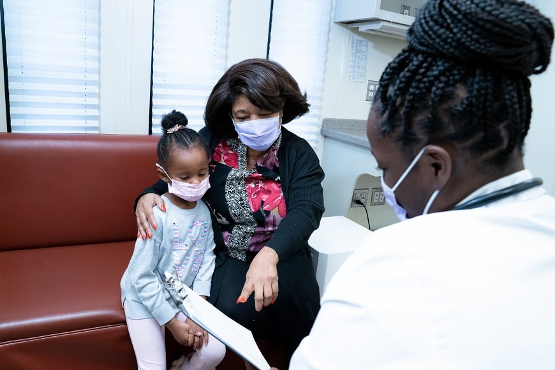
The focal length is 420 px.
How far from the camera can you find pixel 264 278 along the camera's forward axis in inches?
46.2

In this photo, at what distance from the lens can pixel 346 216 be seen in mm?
2652

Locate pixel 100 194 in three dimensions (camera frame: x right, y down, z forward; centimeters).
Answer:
(-72, 4, 171)

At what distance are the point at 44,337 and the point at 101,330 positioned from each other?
0.15m

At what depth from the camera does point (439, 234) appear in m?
0.53

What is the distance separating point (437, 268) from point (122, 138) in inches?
61.8

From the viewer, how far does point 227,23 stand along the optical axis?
83.8 inches

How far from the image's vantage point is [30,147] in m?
1.61

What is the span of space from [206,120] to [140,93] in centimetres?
69

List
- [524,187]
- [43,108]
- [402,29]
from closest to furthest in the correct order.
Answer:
1. [524,187]
2. [43,108]
3. [402,29]

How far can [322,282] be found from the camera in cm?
174

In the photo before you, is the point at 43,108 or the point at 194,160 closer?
the point at 194,160

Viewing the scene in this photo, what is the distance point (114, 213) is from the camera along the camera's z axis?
5.74ft

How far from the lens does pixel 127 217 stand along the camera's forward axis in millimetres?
1774

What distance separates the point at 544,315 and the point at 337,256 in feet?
3.91

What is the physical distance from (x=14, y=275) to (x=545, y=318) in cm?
149

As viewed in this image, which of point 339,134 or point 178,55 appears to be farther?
point 339,134

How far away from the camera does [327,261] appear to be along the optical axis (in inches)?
66.1

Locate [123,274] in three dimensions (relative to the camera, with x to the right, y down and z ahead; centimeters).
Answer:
(-51, 30, 140)

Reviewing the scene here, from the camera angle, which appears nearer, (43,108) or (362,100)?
(43,108)

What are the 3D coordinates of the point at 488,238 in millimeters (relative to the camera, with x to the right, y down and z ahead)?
(261, 67, 521)

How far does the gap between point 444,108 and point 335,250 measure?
1.21 meters

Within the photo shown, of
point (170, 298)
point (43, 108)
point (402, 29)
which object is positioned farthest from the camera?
point (402, 29)
